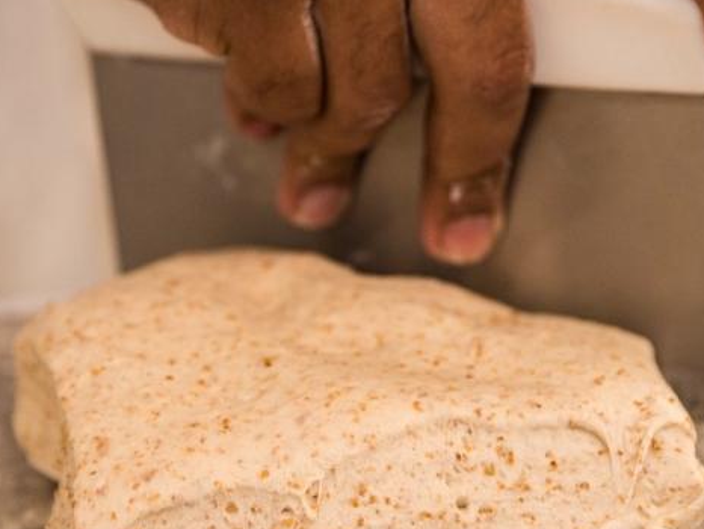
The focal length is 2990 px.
Query: need distance the dough scraper seen at (567, 170) to the spot at (609, 410)
A) 0.02 m B) 0.01 m C) 0.04 m D) 0.07 m
Result: D) 0.07 m
Query: Tell me the distance between the camera and the dough scraper.
A) 0.73 m B) 1.11 m C) 2.57 m D) 1.69 m
Result: A) 0.73 m
Query: Let me know the depth of the bread dough seen at (328, 448).
A) 0.43 m B) 0.67 m
Result: B) 0.67 m
Query: What's the depth of the spot at (609, 410) in this frame?
A) 1.21 m B) 0.69 m
Result: B) 0.69 m
Query: In three-dimensional space, how far apart are the bread dough seen at (328, 448) and the spot at (286, 278)?
A) 0.09 m B) 0.05 m
Result: A) 0.09 m
Query: Would you say the spot at (599, 95) sits under 1 m away from the camera?
A) Yes B) No
Result: A) Yes
Query: Guess how far the spot at (286, 278) is from the lens.
A) 0.39 m B) 0.75 m
Result: B) 0.75 m
Query: In this photo, does the spot at (197, 117) lie less than 1.6 m from the point the shot was taken from?
A) No B) Yes
Result: B) Yes
